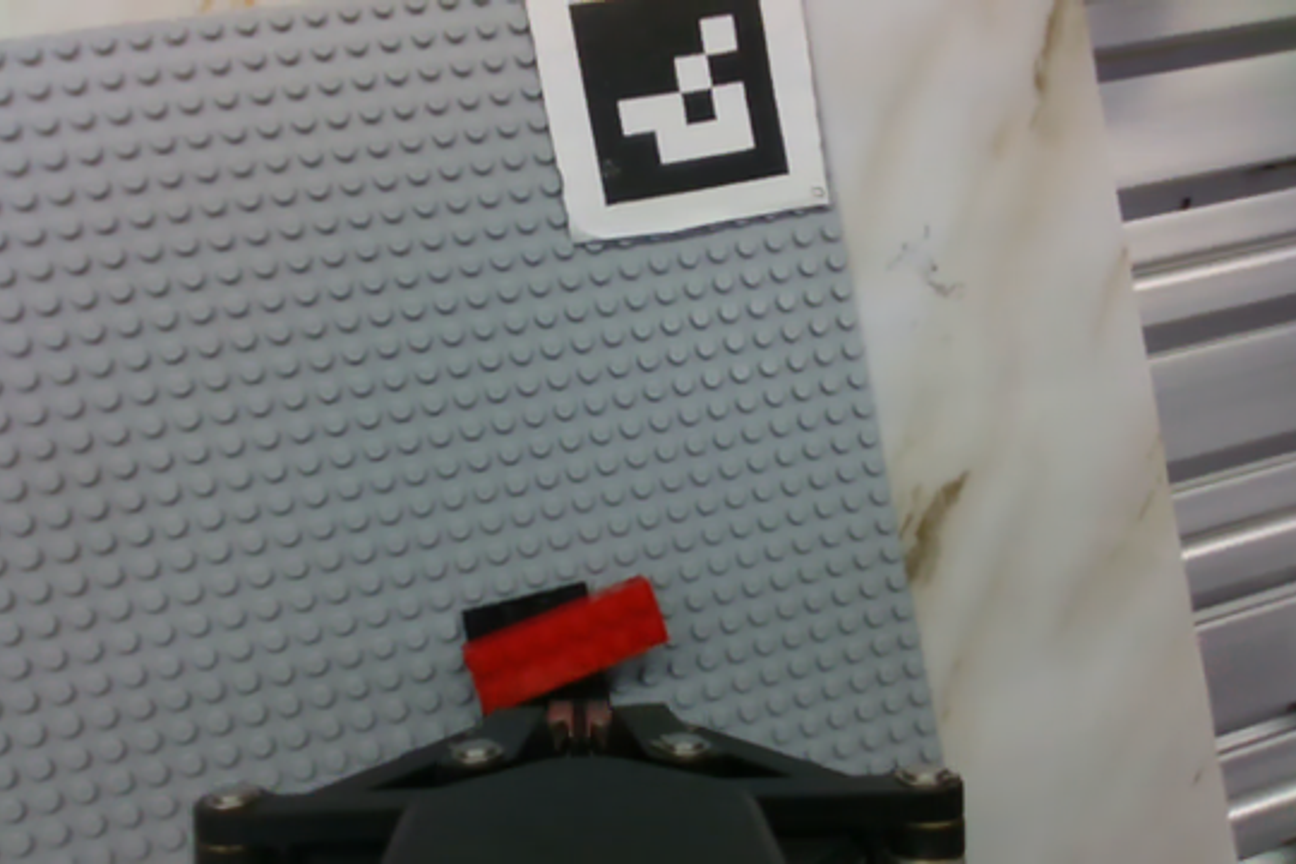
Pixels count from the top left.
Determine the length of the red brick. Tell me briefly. I make the red brick about 48 millimeters.
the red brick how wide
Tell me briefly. About 18 millimeters, judging by the image.
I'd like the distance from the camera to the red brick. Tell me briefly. 262 millimeters or so.
